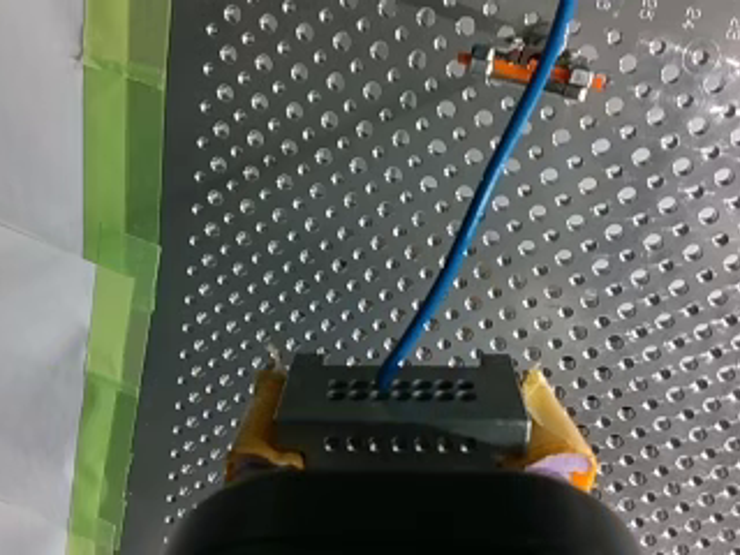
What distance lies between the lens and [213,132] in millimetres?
395

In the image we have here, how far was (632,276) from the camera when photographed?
1.206 ft

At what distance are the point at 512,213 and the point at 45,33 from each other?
27.8 centimetres

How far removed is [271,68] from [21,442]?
13.69 inches

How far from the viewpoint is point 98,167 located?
421mm

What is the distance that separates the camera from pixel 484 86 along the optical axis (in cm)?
35.0

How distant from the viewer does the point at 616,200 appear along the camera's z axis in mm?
353

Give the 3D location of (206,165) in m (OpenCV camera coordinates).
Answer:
(-0.093, -0.064, 0.403)

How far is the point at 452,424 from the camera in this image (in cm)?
11.5

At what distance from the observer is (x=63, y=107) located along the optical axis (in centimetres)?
41.4

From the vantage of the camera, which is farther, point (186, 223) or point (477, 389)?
point (186, 223)

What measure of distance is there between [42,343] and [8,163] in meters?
0.124

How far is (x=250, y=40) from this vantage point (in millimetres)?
372

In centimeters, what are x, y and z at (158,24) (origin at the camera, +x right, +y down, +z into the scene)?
(-11.3, -13.5, 38.1)

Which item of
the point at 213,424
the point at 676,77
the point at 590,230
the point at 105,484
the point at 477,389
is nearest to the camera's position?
the point at 477,389

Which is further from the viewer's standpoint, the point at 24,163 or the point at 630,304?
the point at 24,163

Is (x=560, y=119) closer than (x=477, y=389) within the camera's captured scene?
No

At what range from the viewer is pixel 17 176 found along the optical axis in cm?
44.0

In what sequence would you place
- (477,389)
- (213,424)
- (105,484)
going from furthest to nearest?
(105,484) > (213,424) > (477,389)

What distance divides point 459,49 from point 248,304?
193 millimetres

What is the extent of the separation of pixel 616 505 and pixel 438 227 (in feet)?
0.663

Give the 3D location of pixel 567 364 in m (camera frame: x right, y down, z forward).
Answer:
(0.113, 0.050, 0.394)

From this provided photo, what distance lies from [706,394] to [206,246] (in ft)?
0.978
